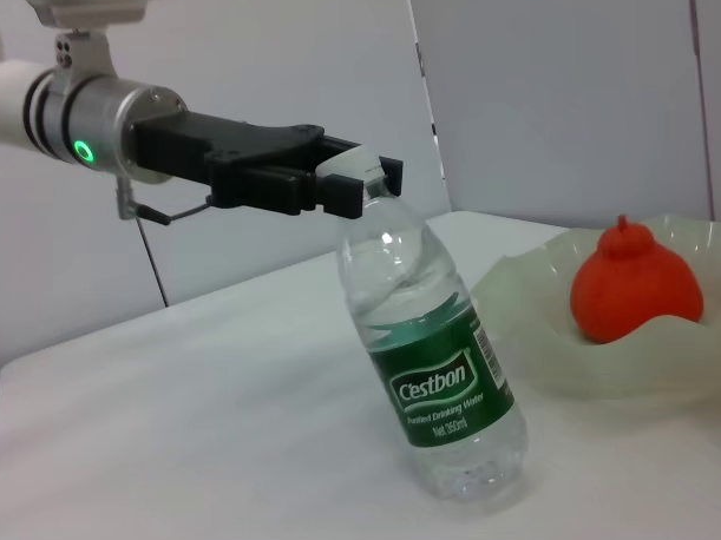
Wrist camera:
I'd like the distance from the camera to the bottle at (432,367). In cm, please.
about 35.6 centimetres
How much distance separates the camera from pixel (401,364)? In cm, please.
about 36.0 centimetres
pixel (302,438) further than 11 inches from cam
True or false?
true
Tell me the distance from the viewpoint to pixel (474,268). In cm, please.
about 73.6 centimetres
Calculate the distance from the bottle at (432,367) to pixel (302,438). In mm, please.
about 156 millimetres
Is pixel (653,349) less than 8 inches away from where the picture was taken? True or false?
false
